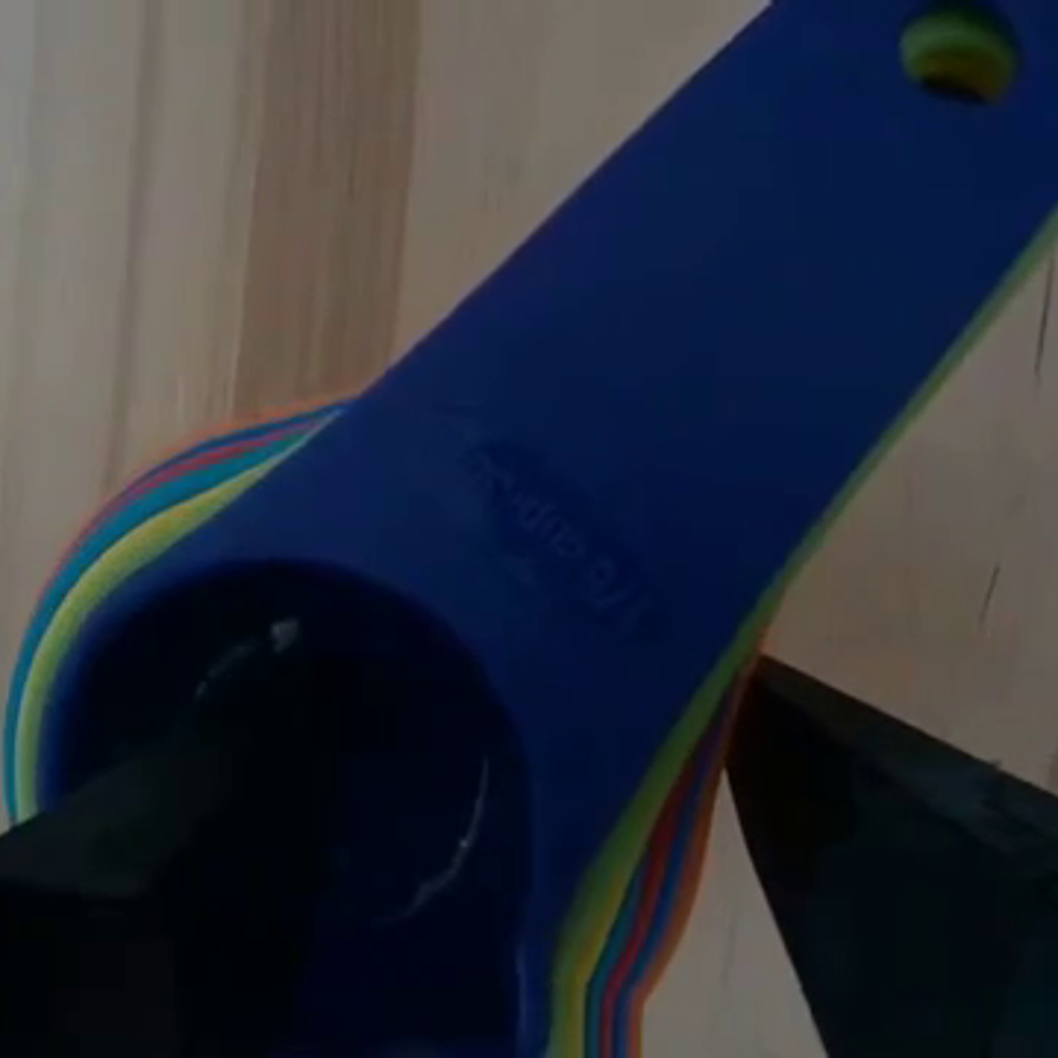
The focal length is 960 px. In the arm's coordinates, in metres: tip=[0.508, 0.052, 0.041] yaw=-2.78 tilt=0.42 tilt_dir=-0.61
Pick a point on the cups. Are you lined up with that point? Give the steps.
Cups: at (662, 530)
Spot straight below the gripper: (549, 703)
Gap right in the picture ≈ 0.014 m
Gap up in the picture ≈ 0.020 m
Picture right, in the arm's axes = (cos(yaw), sin(yaw)) = (cos(-2.78), sin(-2.78)) = (-0.935, -0.354)
Picture up, in the arm's axes = (-sin(yaw), cos(yaw)) = (0.354, -0.935)
Move = gap right * picture right + gap up * picture up = 0.014 * (-0.935, -0.354) + 0.020 * (0.354, -0.935) = (-0.006, -0.024) m
New position = tip + move = (0.508, 0.052) + (-0.006, -0.024) = (0.502, 0.028) m
Length of the move = sqrt((-0.006)^2 + (-0.024)^2) = 0.025 m
Lined up (within 0.02 m)? 0.025 >= 0.02, so no
